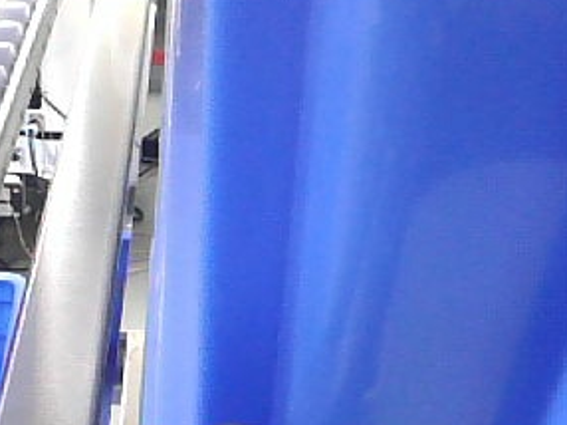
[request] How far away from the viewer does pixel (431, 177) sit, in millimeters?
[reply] 103 mm.
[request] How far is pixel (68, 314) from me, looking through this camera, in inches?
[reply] 15.3 in.
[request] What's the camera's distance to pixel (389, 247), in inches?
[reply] 4.3 in.
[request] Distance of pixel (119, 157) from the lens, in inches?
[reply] 19.9 in.
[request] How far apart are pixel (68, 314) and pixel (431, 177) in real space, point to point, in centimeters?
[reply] 30.7 cm.
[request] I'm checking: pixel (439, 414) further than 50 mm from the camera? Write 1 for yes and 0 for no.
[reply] 1
